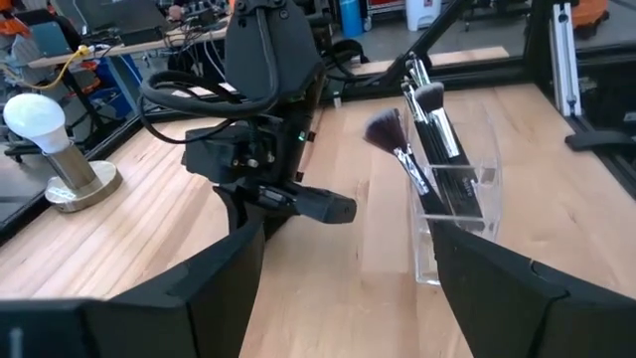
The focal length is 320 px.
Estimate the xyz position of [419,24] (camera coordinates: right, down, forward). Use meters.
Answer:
(1.021, -1.622, 3.293)

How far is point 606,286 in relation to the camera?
23.5 centimetres

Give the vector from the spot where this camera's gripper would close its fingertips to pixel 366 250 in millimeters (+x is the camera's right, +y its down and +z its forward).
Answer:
(33, 45, 195)

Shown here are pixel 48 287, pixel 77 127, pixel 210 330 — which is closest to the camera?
pixel 210 330

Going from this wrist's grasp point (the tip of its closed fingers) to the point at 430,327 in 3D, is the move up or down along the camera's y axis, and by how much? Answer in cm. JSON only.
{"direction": "down", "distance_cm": 8.9}

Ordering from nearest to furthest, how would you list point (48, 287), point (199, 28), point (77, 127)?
point (48, 287), point (199, 28), point (77, 127)

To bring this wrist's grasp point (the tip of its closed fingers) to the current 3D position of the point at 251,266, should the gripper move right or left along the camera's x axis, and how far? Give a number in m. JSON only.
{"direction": "left", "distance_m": 0.029}

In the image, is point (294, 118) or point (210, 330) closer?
point (210, 330)

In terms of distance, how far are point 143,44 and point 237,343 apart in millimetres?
2222

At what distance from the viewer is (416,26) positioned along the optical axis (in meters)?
3.32

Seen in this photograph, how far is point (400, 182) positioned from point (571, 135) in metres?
0.20

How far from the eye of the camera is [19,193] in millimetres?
2281

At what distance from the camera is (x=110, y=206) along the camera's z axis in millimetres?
449

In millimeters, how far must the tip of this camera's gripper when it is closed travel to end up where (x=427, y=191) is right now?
150

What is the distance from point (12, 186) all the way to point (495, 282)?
329.9 cm

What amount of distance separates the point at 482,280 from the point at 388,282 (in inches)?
7.99

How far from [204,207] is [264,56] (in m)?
0.24

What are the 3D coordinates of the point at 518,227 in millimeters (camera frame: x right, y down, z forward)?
(180, 41, 291)

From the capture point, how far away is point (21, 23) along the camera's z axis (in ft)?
6.75

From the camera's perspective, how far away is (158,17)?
6.317 feet

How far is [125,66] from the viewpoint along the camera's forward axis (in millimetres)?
2424

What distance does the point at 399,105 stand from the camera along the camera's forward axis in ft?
1.69

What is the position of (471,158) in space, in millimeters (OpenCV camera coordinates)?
(179, -28, 380)

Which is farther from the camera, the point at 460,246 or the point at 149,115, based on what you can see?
the point at 149,115

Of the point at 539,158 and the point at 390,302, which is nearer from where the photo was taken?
the point at 390,302

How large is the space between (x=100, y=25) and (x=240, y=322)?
103.82 inches

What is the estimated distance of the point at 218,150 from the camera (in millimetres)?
255
